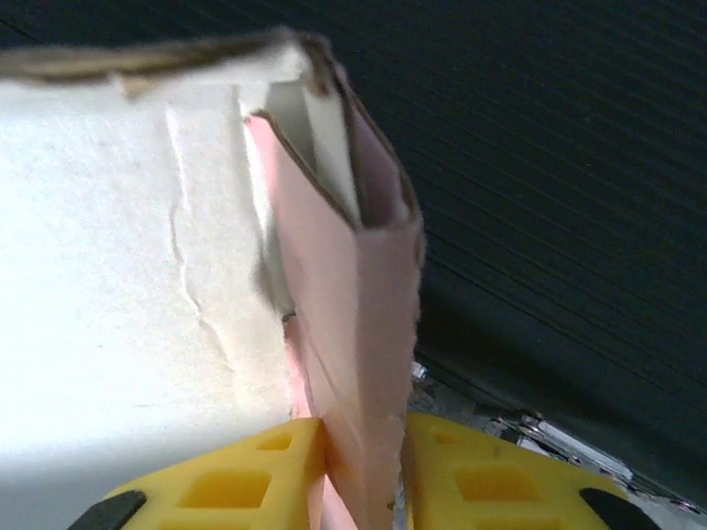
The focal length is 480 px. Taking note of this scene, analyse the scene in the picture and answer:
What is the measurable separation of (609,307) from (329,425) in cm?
6.0

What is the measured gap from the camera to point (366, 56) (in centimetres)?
10.6

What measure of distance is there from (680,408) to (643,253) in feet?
0.101

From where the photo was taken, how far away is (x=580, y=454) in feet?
0.342

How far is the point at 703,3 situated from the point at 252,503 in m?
0.148

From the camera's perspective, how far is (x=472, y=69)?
4.19 inches

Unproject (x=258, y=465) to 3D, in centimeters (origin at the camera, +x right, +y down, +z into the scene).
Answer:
(-1.4, 3.0, 7.3)

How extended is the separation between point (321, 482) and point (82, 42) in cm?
10.3

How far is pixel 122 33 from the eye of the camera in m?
0.103

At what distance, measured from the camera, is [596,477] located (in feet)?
0.220

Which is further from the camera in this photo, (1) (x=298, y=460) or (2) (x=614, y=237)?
(2) (x=614, y=237)

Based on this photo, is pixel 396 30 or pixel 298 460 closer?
pixel 298 460

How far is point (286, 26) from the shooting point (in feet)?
0.347

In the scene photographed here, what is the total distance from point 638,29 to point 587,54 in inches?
0.62

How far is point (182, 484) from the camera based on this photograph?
0.221 ft

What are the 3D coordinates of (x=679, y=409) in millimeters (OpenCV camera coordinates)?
(62, 28, 91)

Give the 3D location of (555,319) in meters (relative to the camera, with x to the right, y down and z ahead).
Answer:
(0.039, 0.011, 0.094)

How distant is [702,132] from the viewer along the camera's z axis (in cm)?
10.6

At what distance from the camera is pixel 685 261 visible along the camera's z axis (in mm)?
99

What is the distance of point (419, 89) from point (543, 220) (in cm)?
3.9

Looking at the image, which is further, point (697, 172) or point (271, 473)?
point (697, 172)
